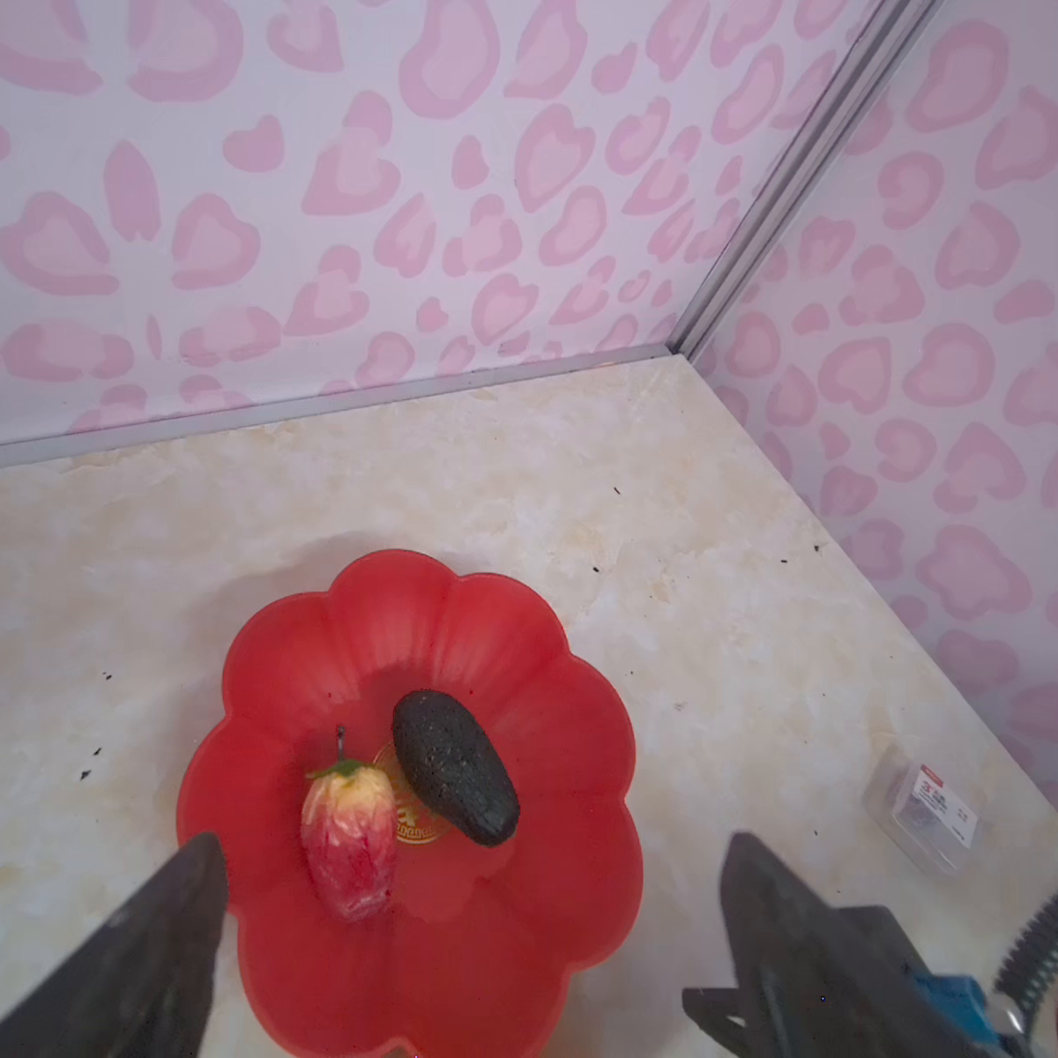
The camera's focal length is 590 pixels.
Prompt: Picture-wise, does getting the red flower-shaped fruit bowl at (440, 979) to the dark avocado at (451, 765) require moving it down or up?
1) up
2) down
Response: 1

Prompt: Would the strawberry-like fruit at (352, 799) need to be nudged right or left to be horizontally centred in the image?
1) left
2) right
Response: 2

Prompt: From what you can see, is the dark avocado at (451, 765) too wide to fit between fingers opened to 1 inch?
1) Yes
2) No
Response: 1

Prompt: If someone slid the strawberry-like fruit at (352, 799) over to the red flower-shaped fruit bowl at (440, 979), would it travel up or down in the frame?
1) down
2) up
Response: 1

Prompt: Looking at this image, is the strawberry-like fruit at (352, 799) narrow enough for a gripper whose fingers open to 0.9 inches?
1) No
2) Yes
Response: 1

